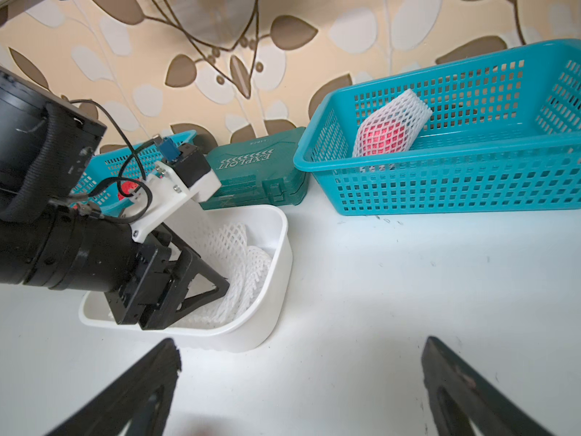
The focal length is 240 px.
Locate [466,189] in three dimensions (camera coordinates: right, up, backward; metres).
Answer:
(0.197, 0.030, -0.267)

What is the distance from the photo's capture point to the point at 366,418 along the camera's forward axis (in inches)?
7.54

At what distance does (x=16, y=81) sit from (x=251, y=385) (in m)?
0.266

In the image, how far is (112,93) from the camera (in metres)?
0.565

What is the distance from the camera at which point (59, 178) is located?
157mm

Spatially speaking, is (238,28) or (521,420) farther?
(238,28)

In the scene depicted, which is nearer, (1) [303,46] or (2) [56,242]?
(2) [56,242]

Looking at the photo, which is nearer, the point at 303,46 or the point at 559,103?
the point at 559,103

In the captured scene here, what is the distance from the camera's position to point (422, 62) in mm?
427

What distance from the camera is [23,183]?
0.150 metres

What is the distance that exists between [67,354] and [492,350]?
48.8cm

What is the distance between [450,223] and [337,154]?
0.660 ft

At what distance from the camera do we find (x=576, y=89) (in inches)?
11.30

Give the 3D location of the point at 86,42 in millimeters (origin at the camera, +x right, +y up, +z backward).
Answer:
(-418, 336, -505)

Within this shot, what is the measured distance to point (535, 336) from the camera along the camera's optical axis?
0.634ft

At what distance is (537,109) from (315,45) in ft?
1.197

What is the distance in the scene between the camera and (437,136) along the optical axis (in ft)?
1.401

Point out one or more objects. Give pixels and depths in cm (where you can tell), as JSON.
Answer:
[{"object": "foam net", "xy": [386, 129]}, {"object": "white tub", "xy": [273, 302], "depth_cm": 26.1}]
